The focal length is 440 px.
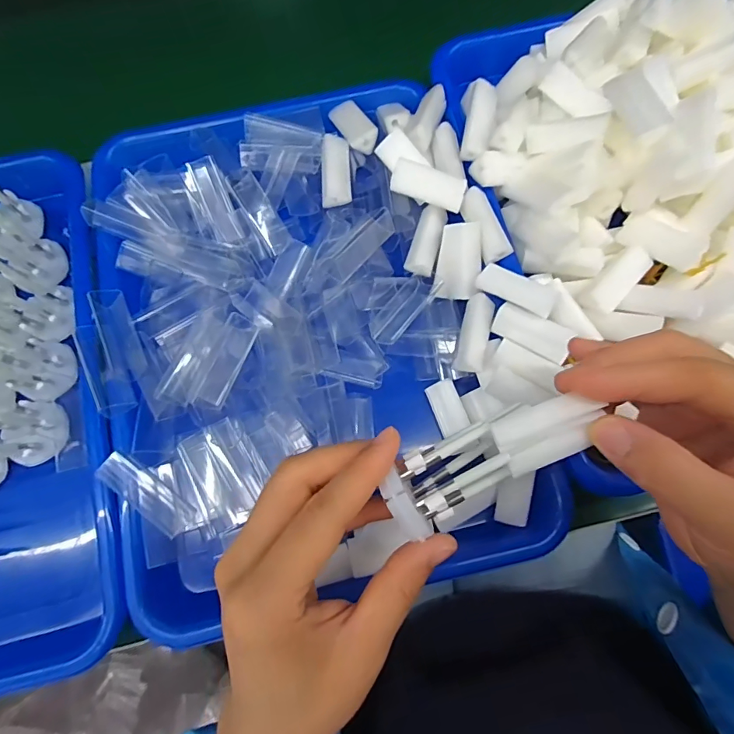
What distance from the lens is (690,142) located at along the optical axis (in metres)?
0.224

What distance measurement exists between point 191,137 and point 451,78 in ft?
0.616

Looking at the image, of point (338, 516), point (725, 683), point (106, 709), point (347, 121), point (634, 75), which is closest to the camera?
point (338, 516)

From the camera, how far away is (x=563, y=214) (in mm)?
254

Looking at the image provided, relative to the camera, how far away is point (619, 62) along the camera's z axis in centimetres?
27.4

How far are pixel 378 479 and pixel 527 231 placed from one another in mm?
181

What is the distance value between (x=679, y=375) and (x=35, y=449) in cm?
33.0

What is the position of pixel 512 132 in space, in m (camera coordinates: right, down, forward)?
(0.089, -0.144, 0.267)

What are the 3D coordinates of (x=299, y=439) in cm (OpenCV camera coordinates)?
(-4.2, 4.5, 27.1)

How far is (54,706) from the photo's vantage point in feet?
1.970

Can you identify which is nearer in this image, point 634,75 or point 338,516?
point 338,516

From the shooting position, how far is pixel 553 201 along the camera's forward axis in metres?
0.249

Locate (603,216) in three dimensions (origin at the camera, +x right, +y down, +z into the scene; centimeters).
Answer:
(14.3, -9.1, 26.4)

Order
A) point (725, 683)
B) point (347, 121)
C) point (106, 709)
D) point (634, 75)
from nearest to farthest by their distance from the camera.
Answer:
point (725, 683), point (634, 75), point (347, 121), point (106, 709)

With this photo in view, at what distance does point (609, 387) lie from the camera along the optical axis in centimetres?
16.4

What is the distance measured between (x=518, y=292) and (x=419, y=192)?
86 millimetres

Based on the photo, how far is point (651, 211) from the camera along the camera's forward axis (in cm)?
26.2

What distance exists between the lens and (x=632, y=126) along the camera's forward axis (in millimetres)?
239

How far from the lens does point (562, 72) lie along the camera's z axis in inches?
10.32

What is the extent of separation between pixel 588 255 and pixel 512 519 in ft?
0.532

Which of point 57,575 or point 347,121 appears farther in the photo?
point 347,121

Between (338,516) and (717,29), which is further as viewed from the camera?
(717,29)

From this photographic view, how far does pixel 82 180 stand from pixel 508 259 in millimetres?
296
